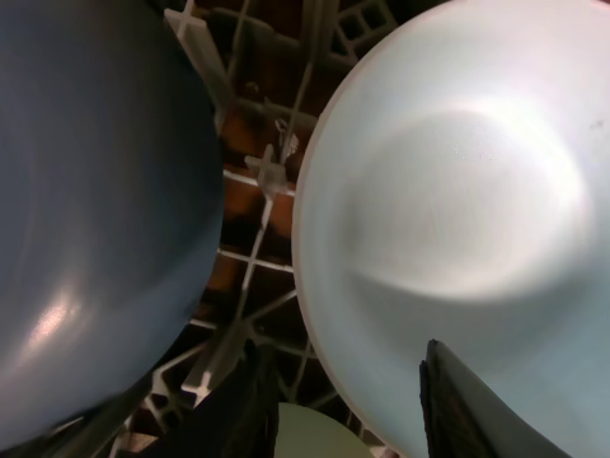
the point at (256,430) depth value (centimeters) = 7.7
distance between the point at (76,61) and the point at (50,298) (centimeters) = 6.9
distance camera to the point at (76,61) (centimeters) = 12.4
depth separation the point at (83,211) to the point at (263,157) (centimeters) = 8.7
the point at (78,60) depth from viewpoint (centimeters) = 12.4
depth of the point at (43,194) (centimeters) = 12.2
